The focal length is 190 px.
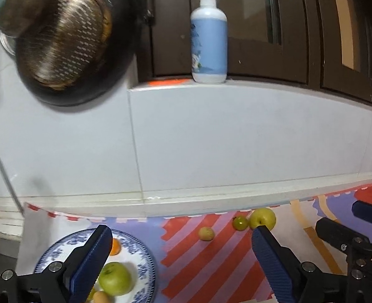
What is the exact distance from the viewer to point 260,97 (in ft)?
0.968

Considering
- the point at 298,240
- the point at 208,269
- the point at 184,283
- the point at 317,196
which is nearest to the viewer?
the point at 184,283

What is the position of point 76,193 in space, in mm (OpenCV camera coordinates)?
(-221, 79, 337)

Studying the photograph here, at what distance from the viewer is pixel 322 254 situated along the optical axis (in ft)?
0.794

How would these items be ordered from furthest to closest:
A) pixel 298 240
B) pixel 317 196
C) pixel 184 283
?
pixel 317 196 > pixel 298 240 > pixel 184 283

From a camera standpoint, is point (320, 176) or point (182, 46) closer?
point (182, 46)

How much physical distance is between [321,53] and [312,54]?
3.0 centimetres

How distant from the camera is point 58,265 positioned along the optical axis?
0.060 m

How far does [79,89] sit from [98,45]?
0.071 metres

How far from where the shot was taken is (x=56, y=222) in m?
0.302

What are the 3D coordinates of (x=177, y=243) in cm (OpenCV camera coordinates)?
(-1.4, 15.5, 30.1)

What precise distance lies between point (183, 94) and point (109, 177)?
0.644 ft

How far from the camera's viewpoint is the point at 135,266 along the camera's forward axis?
0.811 feet

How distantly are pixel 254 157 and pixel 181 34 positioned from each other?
0.264 meters

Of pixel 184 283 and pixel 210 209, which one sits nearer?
pixel 184 283

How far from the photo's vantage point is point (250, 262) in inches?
10.02

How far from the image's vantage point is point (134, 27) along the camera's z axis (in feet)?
0.751

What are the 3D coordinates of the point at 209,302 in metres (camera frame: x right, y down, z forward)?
(0.033, 0.198, 0.197)

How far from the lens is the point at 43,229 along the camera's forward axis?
269 mm

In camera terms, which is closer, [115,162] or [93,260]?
[93,260]

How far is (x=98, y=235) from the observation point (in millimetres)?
86

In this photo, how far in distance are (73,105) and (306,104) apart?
40.6 centimetres

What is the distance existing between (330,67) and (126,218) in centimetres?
57.6
